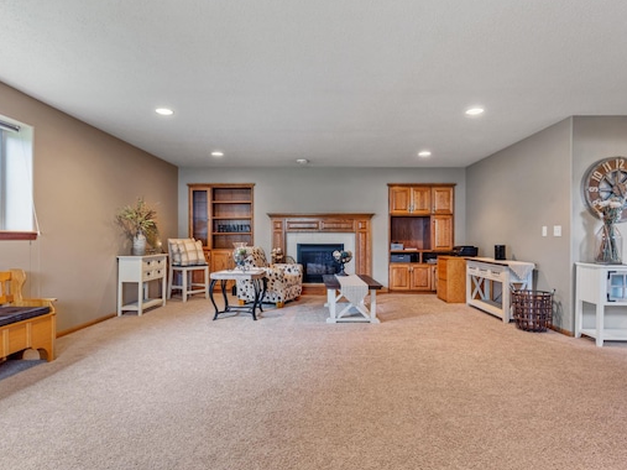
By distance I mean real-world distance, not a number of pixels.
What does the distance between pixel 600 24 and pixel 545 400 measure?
96.3 inches

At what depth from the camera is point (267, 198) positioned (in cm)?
686

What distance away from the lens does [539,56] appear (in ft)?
7.93

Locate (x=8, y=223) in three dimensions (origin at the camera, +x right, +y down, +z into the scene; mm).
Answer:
(-3023, -122, 3462)

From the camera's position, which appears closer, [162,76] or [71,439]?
[71,439]

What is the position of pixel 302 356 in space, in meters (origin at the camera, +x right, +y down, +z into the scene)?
(-0.10, 1.11, 3.13)

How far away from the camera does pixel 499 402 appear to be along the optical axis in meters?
2.24

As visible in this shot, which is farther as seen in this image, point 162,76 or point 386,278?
point 386,278

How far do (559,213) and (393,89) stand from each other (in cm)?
255

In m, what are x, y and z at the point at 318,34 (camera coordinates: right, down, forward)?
(0.04, -1.32, 2.19)

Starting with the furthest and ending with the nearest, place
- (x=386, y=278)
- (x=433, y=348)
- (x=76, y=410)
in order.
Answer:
(x=386, y=278), (x=433, y=348), (x=76, y=410)

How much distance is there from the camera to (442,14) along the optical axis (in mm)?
1963

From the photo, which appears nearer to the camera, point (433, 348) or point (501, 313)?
point (433, 348)

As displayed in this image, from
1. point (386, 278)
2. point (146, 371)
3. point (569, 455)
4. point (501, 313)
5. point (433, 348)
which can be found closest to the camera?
point (569, 455)

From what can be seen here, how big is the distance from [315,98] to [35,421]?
10.4 feet

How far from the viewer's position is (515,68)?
2609 millimetres

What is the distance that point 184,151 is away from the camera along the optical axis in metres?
5.54

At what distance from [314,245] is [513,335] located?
390 cm

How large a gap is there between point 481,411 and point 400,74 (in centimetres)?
254

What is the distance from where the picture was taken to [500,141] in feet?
15.6

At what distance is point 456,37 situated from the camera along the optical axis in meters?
2.20

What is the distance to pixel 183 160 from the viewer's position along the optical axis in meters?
6.20

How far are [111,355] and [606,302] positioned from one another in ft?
15.9
